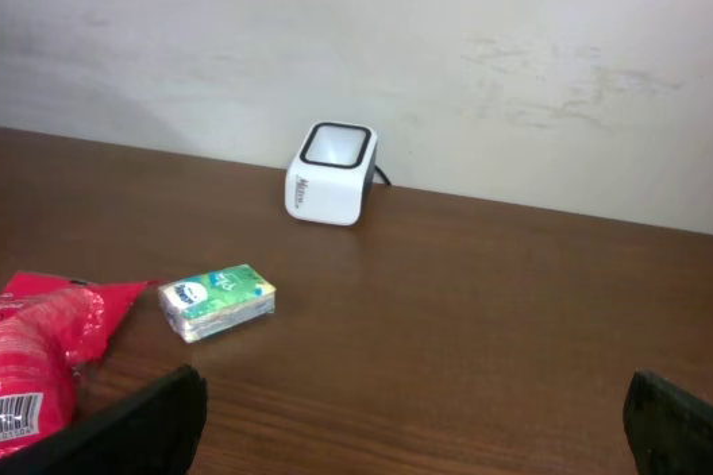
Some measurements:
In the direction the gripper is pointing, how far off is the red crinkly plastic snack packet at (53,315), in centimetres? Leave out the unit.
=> 16.0
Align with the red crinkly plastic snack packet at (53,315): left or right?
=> left
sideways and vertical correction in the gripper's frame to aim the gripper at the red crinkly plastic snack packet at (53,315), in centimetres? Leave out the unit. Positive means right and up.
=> (-23.5, -9.6)
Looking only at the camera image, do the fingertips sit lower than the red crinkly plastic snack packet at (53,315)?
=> yes
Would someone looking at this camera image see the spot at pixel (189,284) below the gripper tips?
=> no
